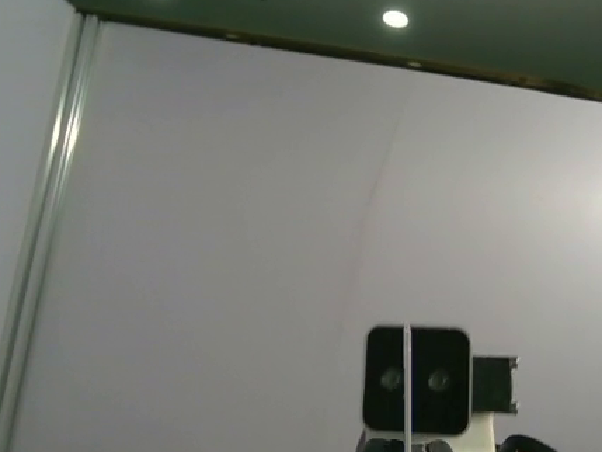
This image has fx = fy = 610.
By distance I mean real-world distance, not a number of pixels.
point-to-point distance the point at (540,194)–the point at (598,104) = 138 millimeters.
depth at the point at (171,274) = 846 millimeters.
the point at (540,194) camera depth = 741 millimeters.
